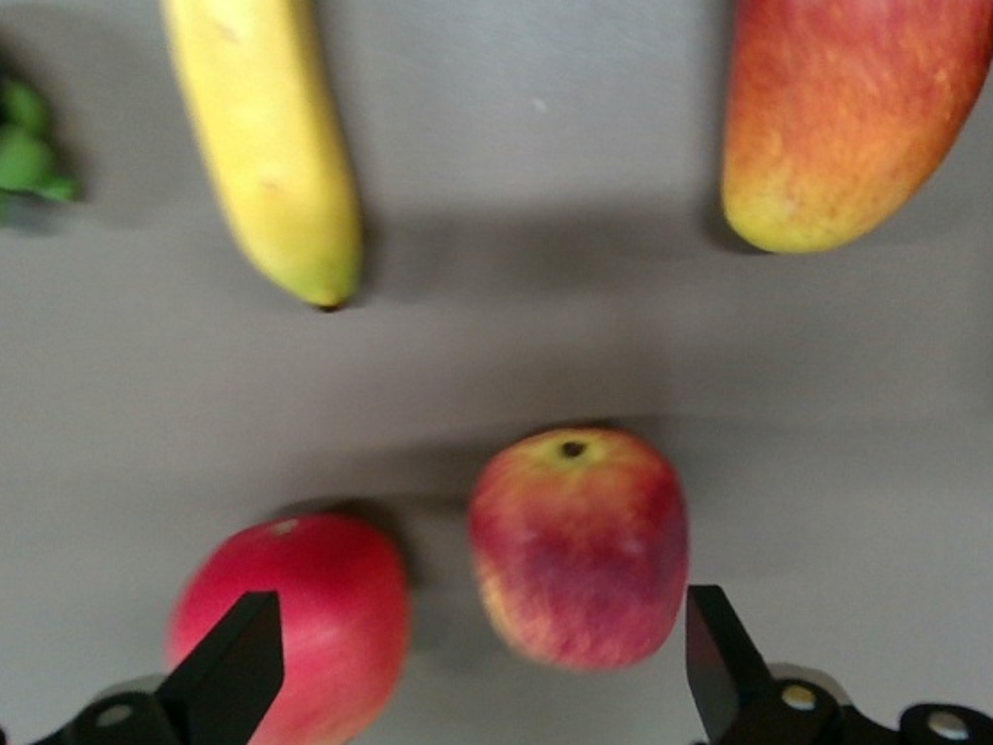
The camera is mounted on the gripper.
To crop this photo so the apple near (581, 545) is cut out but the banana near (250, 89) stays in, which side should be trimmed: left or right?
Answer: right
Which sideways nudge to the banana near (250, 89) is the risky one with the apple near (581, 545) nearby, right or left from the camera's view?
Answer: right
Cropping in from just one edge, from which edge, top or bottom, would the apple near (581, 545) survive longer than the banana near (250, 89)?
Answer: top
